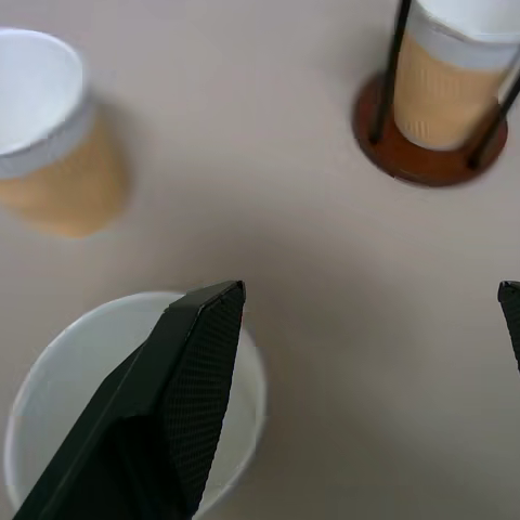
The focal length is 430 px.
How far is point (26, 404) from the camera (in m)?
0.153
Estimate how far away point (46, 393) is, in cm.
15.7
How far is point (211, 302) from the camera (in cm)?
8.3
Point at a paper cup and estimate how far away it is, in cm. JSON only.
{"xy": [49, 161], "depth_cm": 19.4}
